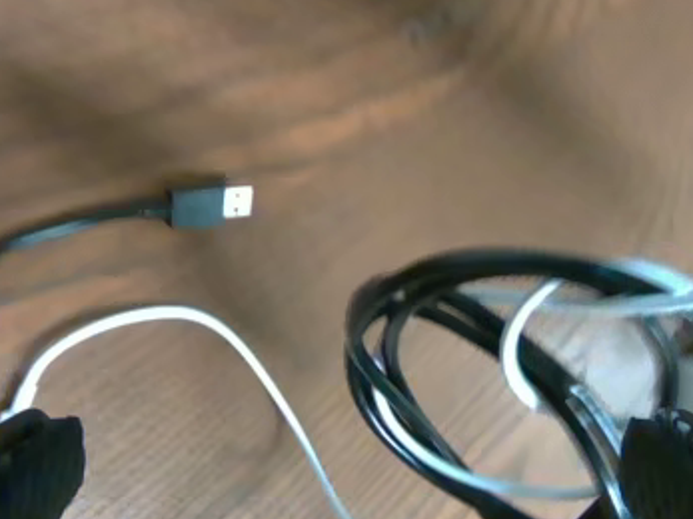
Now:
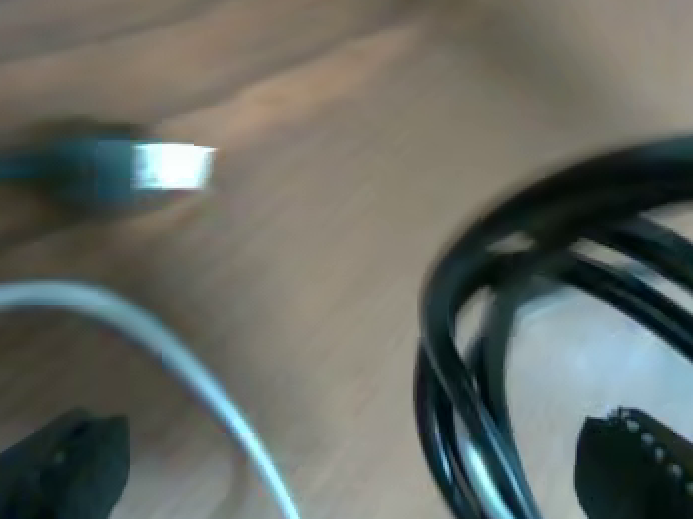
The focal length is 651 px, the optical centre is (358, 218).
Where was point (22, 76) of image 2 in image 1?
[231, 96]
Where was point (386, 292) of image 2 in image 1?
[421, 249]
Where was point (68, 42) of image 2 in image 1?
[254, 78]
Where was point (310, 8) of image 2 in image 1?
[387, 63]
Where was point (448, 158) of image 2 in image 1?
[469, 169]
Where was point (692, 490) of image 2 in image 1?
on the gripper
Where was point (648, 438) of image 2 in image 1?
on the gripper
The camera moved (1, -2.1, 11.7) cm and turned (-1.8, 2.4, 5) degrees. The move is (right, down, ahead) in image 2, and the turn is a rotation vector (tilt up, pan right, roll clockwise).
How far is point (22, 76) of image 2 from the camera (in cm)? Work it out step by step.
Same point in image 1: (231, 96)
Lens distortion: small
Corrected for the turn = (231, 96) rotated by (1.8, -2.4, -5) degrees = (190, 86)
Disparity in x = 190 − 22 = 168 px
Pixels from centre = 190 − 358 = -168 px
Depth = (focal length × move right − pixels from centre × move ahead) ÷ disparity = (651 × 1 − (-168) × 11.7) ÷ 168 = (651 − (-1965.6)) ÷ 168 = 2616.6 ÷ 168 = 15.6 cm
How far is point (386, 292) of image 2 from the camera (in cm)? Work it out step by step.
Same point in image 1: (421, 249)
Lens distortion: small
Corrected for the turn = (421, 249) rotated by (1.8, -2.4, -5) degrees = (395, 224)
Disparity in y = 224 − 292 = -68 px
Pixels from centre = 224 − 218 = 6 px
Depth = (focal length × move down − pixels from centre × move ahead) ÷ disparity = (651 × (-2.1) − 6 × 11.7) ÷ (-68) = (-1367.1 − 70.2) ÷ (-68) = -1437.3 ÷ (-68) = 21.1 cm
